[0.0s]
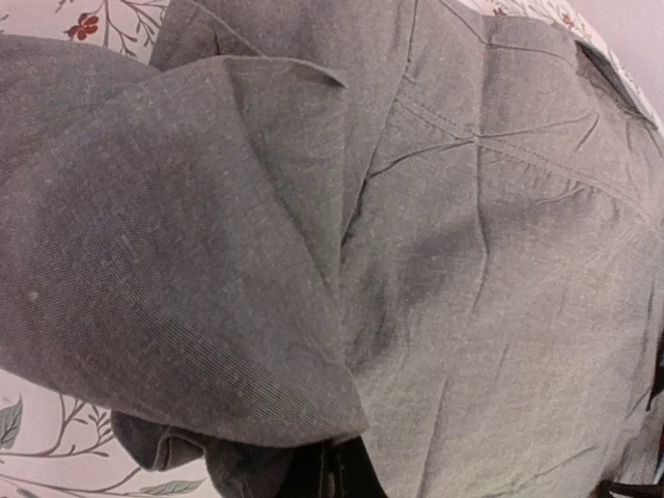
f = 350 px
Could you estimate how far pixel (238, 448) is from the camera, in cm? 9.7 cm
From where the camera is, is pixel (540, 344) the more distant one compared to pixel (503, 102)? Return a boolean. true
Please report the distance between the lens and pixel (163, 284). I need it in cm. 9.5 cm
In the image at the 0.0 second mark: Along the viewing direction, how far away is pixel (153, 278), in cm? 9.5 cm
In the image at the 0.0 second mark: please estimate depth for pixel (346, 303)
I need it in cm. 15.9 cm
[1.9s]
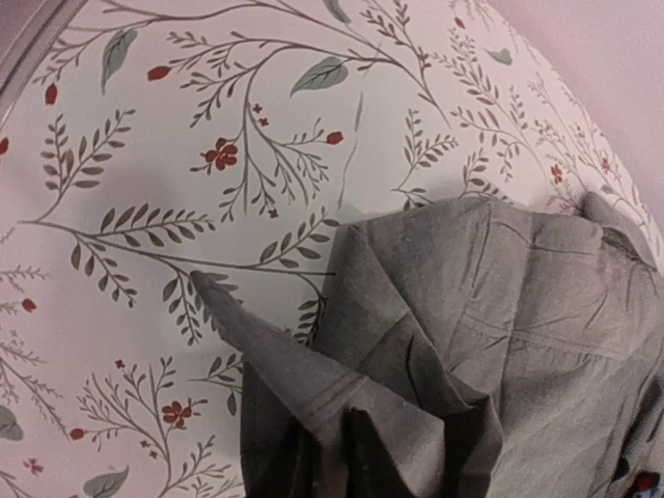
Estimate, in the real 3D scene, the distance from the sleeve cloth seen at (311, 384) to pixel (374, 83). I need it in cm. 14.0 cm
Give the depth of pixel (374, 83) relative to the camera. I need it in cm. 16.3 cm
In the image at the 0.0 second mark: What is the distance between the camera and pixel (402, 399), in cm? 16.8 cm
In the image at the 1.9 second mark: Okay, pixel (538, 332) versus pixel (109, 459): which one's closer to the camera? pixel (109, 459)
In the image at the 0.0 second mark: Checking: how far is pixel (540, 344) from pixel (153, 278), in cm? 23.7 cm
